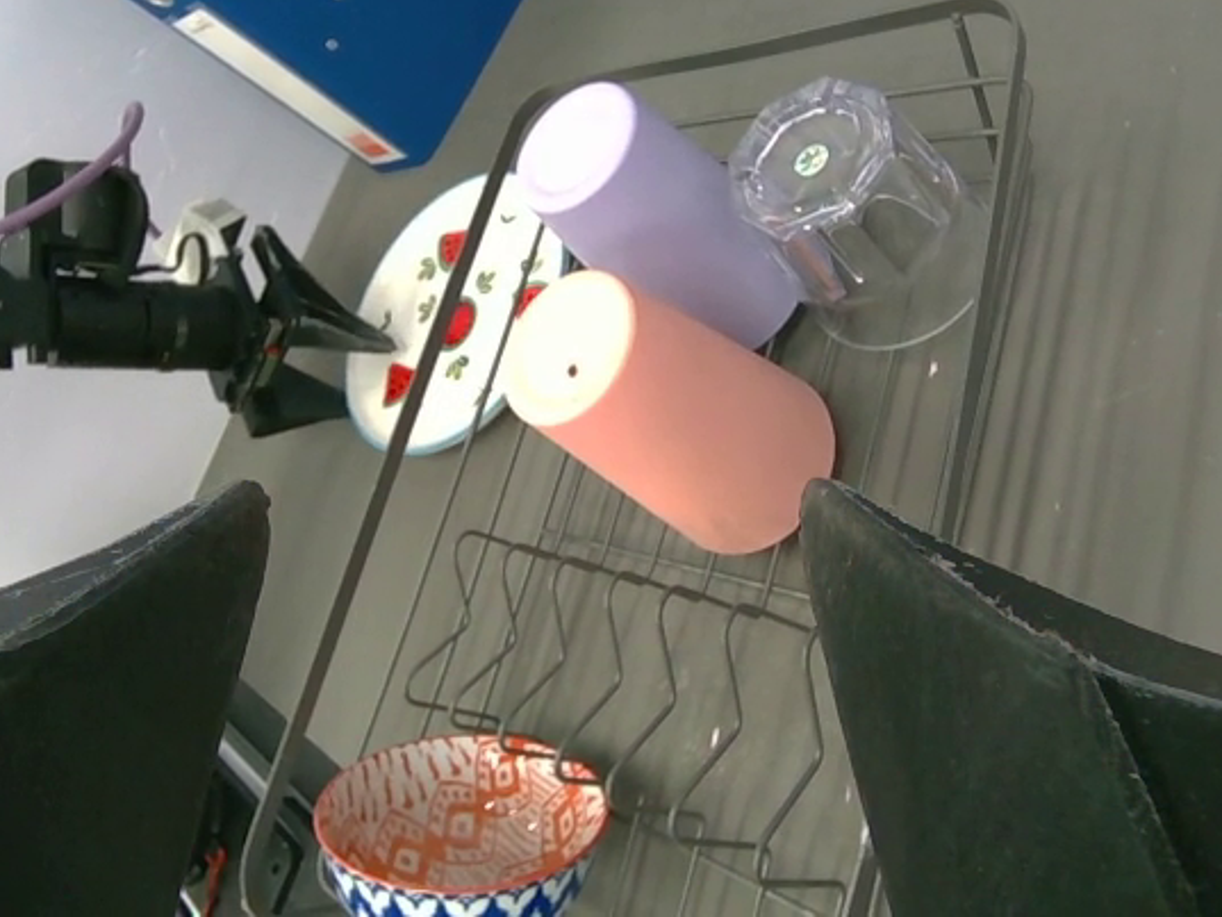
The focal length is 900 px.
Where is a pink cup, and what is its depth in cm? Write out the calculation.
Position in the image: (683, 417)
Edges: (620, 487), (713, 333)
Size in the image = sqrt((713 - 620)**2 + (487 - 333)**2) = 180 px
Physical size ~ 6.7 cm
Distance from the camera = focal length * physical size / size in the image = 900 * 6.7 / 180 = 33.5 cm
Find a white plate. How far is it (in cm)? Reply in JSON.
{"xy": [410, 278], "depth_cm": 65.9}
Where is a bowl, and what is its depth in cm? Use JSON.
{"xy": [451, 824], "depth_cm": 39.7}
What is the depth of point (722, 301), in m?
0.39
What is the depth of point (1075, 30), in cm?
40.5
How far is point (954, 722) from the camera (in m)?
0.09
